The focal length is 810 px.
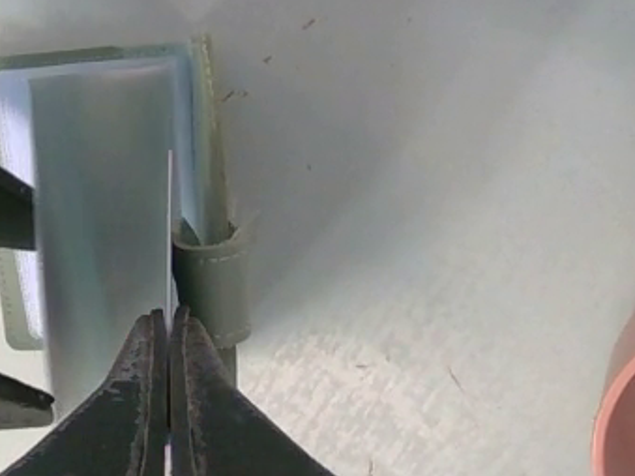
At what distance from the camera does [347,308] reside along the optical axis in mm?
240

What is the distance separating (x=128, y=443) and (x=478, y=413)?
16.5 centimetres

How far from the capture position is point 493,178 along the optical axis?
0.22 meters

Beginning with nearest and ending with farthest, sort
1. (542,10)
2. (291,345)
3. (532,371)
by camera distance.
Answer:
(542,10)
(532,371)
(291,345)

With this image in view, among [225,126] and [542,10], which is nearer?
[542,10]

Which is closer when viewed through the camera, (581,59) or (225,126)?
(581,59)

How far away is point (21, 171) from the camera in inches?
10.12

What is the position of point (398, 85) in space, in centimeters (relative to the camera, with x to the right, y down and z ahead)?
(2.0, -4.0, 22.0)

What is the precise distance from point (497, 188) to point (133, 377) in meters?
0.14

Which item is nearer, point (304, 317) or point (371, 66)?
point (371, 66)

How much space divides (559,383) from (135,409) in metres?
0.15

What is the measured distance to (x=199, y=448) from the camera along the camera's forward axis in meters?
0.08

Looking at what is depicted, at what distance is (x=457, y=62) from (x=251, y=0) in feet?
0.20

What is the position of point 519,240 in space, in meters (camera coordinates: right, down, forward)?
(0.050, 0.001, 0.219)

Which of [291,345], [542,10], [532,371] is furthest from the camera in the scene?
[291,345]

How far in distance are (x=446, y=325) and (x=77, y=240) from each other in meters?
0.10

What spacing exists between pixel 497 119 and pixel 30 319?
0.17 metres

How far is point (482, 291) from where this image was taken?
22.6 centimetres

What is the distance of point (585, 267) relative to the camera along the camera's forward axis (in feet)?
0.71

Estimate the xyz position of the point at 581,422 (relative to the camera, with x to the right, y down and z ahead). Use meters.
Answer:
(0.067, 0.048, 0.225)

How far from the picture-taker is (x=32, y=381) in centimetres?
29.3

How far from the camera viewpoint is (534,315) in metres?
0.22

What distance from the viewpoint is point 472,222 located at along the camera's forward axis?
0.22m
